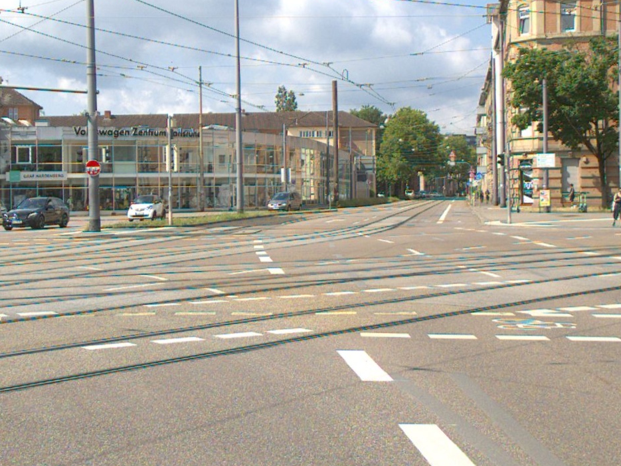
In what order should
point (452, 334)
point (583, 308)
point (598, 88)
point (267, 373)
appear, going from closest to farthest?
point (267, 373) → point (452, 334) → point (583, 308) → point (598, 88)

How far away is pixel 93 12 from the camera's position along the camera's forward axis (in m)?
41.6

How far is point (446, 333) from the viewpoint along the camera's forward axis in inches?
441

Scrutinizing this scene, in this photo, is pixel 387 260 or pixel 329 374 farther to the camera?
pixel 387 260

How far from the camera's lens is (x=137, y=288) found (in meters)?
16.5

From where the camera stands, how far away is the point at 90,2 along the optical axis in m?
41.5

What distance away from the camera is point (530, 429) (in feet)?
23.2

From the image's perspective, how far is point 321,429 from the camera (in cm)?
691

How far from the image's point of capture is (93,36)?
136 feet

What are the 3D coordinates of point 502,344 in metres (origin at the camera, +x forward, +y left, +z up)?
(10.52, -1.82, -1.01)

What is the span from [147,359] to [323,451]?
3.39m

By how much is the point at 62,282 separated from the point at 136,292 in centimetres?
253

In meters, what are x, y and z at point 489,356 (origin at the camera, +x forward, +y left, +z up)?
(9.74, -1.58, -1.04)

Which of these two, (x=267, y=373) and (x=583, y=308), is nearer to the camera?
(x=267, y=373)

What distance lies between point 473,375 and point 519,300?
559 cm

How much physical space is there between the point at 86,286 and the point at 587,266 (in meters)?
9.04

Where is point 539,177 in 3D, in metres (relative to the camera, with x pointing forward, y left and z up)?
(79.00, -16.41, 3.79)

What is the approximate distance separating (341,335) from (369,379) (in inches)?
94.2

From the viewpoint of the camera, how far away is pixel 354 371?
29.2ft

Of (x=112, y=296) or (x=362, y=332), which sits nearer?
(x=362, y=332)

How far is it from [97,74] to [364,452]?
37.2m

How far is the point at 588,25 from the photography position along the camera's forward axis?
78.1 metres

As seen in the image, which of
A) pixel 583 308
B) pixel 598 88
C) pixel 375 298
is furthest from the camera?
pixel 598 88
